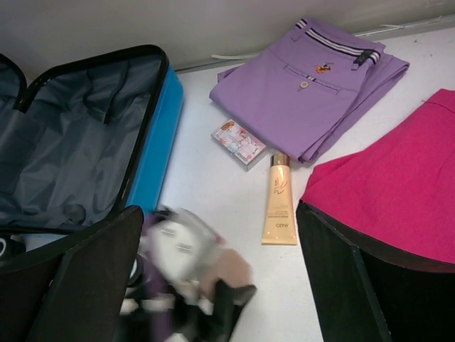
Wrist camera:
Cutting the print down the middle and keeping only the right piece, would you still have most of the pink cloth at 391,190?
yes
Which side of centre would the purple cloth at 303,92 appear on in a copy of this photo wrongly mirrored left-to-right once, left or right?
left
